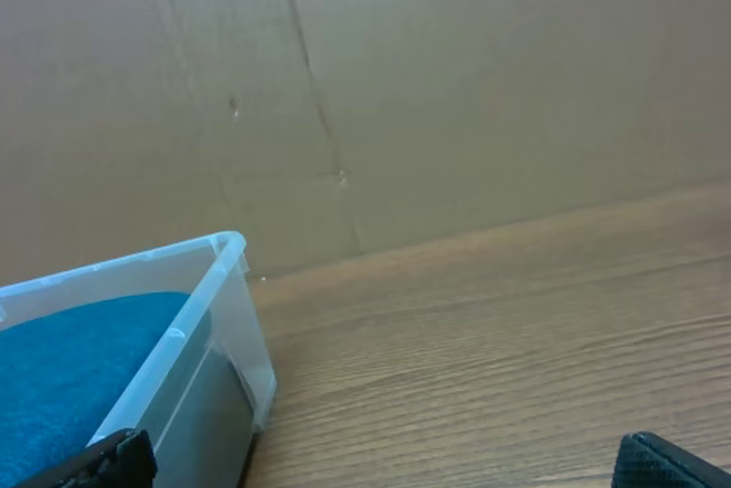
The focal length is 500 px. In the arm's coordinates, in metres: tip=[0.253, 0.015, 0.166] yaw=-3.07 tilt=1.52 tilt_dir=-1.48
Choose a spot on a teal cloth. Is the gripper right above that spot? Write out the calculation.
Teal cloth: at (6, 413)
Going straight down, the gripper lands: below the image
Error right in the image ≈ -0.212 m
Error up in the image ≈ 0.118 m
Image right, in the arm's axes = (cos(yaw), sin(yaw)) = (cos(-3.07), sin(-3.07)) = (-0.997, -0.072)
Image up, in the arm's axes = (-sin(yaw), cos(yaw)) = (0.072, -0.997)
Move = error right × image right + error up × image up = -0.212 × (-0.997, -0.072) + 0.118 × (0.072, -0.997) = (0.220, -0.102) m
New position = tip + move = (0.253, 0.015) + (0.220, -0.102) = (0.473, -0.087) m
Length of the move = √(0.220² + (-0.102)²) = 0.242 m
Lined up (within 0.02 m)? 0.242 ≥ 0.02, so no
